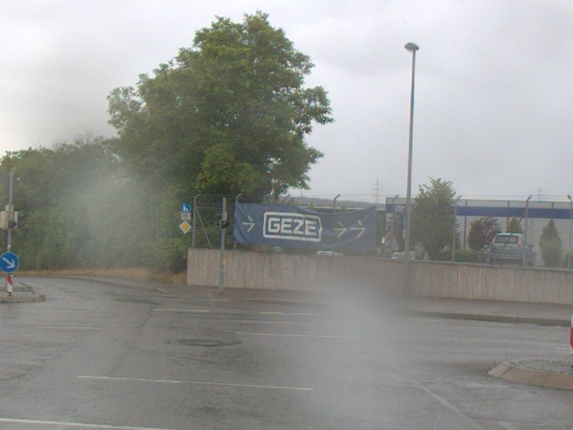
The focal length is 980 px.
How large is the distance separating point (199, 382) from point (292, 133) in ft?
102

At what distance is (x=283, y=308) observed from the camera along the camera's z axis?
26.6 m

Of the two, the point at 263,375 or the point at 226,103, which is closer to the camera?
the point at 263,375

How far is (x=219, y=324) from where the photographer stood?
2062 cm

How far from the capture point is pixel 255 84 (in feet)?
135

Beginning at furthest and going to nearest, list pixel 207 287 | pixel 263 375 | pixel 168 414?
pixel 207 287, pixel 263 375, pixel 168 414

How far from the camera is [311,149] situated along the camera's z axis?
42081 millimetres

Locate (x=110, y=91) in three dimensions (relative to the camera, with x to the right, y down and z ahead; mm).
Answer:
(-9395, -6290, 52073)

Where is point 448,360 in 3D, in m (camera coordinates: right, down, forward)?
(2.37, 2.03, 14.35)

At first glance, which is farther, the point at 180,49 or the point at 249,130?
the point at 180,49

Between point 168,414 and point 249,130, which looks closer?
point 168,414

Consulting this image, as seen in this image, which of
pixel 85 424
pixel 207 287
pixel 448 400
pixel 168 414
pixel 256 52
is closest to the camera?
pixel 85 424

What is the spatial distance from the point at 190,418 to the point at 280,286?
90.4 ft

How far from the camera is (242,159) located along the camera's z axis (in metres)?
43.8

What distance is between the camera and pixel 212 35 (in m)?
42.2

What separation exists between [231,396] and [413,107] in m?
23.1

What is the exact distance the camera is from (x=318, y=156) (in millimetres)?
41853

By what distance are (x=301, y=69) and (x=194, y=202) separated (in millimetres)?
7523

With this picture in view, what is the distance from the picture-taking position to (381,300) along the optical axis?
2919cm

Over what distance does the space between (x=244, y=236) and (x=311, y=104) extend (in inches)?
325

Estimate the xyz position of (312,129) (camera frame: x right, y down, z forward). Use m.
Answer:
(1.19, -3.73, 45.15)

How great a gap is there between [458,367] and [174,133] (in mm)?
32743

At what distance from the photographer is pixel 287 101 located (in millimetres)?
43876
